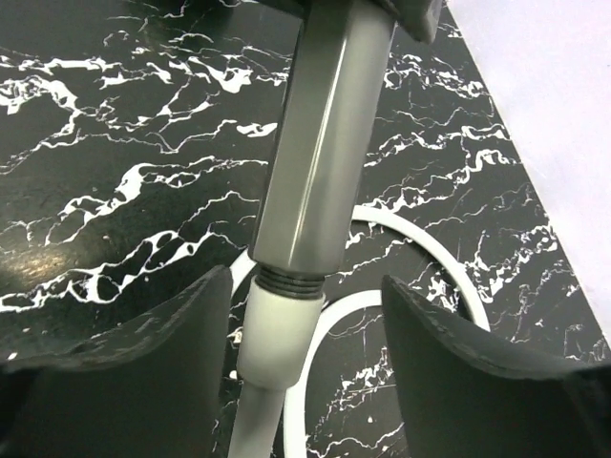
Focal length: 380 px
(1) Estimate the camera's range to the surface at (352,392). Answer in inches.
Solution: Looks like 12.3 inches.
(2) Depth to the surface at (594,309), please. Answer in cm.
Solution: 53.0 centimetres, roughly.
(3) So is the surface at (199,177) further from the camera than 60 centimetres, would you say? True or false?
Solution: False.
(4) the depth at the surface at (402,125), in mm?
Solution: Somewhere near 441 millimetres.
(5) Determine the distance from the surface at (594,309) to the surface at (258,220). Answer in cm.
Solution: Just about 61.2 centimetres.
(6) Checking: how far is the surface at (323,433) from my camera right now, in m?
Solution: Roughly 0.289 metres from the viewpoint.
